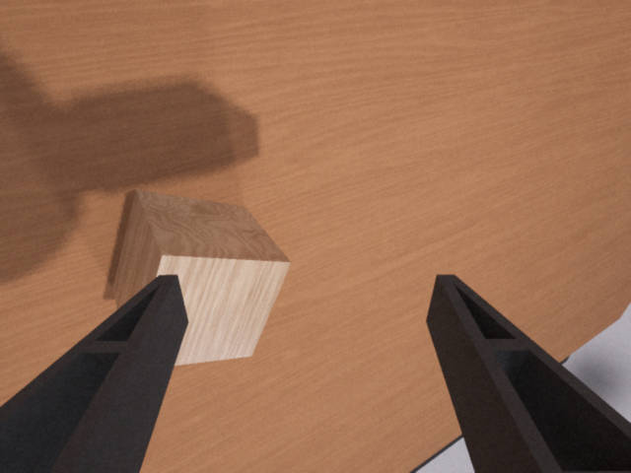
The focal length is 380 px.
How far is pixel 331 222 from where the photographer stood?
0.760 feet

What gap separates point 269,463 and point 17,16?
369 mm

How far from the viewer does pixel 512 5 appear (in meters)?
0.22

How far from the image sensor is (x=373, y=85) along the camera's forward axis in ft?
0.64

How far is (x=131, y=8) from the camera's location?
13.0 cm

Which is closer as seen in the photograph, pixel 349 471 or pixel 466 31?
pixel 466 31

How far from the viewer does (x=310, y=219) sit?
0.726ft

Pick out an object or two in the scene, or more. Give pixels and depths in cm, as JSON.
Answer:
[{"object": "block", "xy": [208, 269], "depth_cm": 13.8}]

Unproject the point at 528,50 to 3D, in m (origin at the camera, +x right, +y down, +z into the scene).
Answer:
(0.137, -0.119, 0.243)

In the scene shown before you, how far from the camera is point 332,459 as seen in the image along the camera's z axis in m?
0.42

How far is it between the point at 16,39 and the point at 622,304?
3.332ft

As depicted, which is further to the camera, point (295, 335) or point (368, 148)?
point (295, 335)

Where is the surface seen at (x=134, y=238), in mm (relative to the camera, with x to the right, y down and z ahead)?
(-74, 1, 156)

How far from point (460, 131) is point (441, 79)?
0.148ft

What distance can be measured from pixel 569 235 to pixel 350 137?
14.45 inches

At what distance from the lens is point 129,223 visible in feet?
0.54

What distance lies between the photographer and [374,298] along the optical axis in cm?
29.9

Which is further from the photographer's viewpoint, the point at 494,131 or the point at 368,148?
the point at 494,131
